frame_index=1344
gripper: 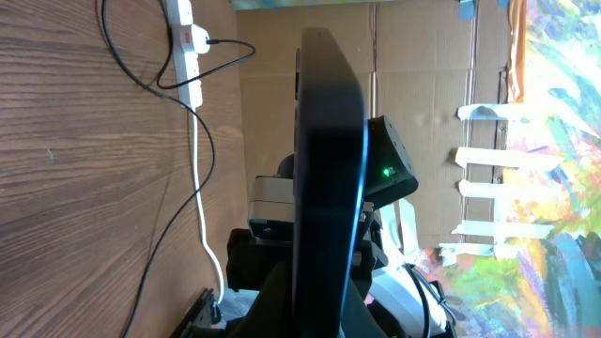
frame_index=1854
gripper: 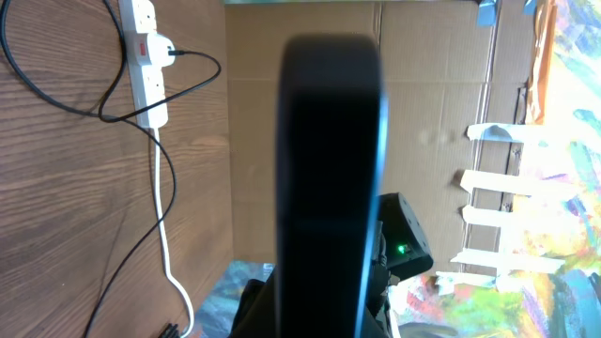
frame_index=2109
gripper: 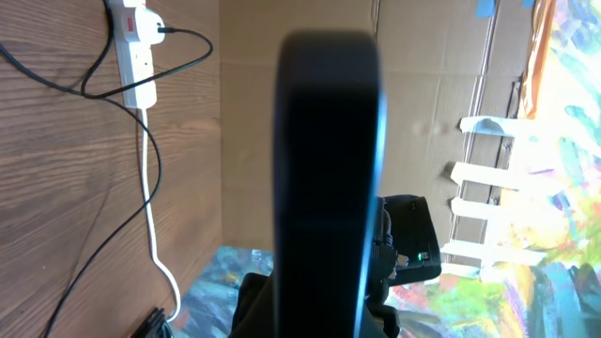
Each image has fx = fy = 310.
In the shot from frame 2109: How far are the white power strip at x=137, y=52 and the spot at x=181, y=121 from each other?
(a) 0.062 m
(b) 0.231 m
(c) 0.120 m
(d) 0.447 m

b

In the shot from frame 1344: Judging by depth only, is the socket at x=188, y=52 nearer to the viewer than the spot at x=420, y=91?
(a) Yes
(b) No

a

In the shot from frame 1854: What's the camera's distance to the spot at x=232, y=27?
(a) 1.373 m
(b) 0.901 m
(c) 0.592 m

b

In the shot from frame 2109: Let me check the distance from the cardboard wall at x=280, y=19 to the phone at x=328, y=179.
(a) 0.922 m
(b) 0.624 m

a

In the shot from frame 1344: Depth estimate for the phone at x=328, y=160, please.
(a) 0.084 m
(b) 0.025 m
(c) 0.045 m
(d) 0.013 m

c

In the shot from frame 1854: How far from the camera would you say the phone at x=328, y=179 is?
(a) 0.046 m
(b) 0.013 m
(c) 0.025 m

a

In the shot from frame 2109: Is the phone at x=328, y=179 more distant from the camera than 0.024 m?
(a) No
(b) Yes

b

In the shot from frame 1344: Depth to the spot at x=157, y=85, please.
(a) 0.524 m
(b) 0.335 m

a

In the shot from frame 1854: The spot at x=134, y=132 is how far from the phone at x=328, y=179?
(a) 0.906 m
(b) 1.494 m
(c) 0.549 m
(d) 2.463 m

c

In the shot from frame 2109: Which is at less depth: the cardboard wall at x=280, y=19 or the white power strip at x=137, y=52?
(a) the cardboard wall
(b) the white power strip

b

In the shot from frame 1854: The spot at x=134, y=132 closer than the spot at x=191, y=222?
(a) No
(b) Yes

b

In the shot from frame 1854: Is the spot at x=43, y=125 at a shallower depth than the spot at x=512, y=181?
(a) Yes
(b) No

a

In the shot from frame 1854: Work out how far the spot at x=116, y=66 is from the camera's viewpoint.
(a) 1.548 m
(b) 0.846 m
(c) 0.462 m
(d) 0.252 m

c

